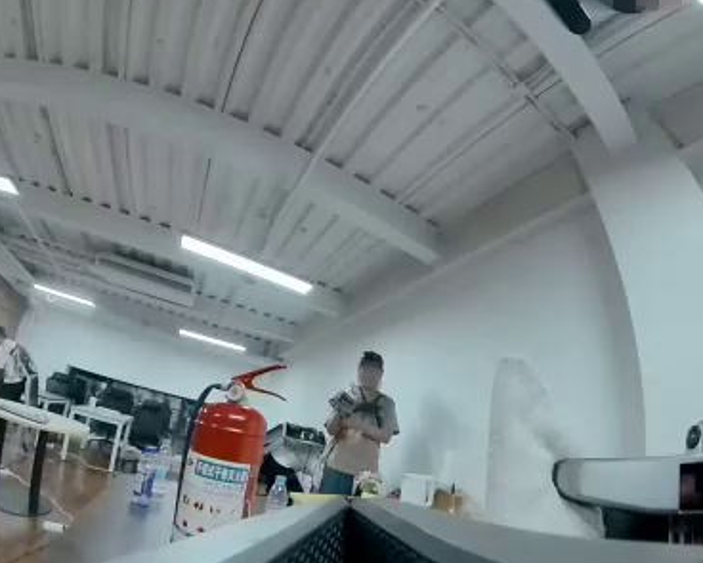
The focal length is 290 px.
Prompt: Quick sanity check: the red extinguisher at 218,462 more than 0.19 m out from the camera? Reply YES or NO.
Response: YES.

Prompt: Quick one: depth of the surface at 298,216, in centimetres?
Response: Around 288.3 cm.

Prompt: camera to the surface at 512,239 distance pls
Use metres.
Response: Around 2.164 m.

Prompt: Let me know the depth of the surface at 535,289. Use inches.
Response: Around 73.4 in.

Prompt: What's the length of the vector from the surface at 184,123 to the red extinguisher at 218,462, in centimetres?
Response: Around 216.6 cm.

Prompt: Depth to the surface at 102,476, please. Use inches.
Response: Around 92.5 in.

